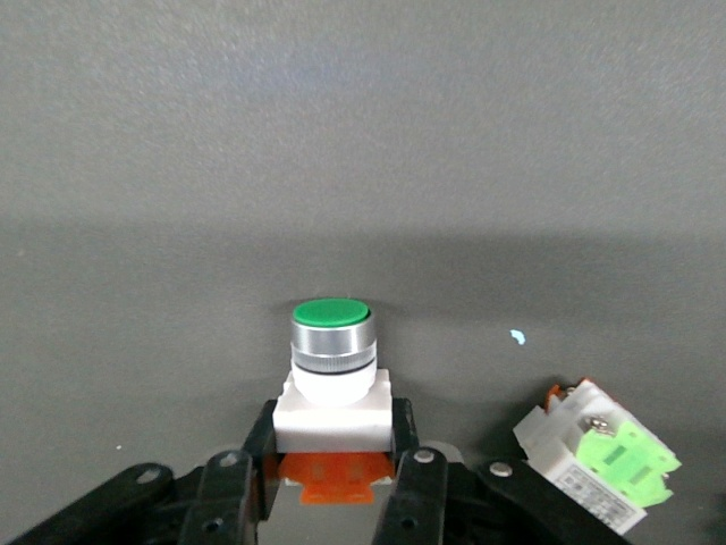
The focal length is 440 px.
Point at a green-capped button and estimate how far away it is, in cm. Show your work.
Pixel: (319, 312)
Edge pixels: (293, 313), (369, 313)
Apparent size = 369 - 293 = 76 px
Actual size ≈ 2.4 cm
Depth = focal length × actual size / apparent size = 440 × 2.4 / 76 = 13.9 cm
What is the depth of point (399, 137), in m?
0.142
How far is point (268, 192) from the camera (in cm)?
14.8
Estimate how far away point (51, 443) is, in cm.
17.6
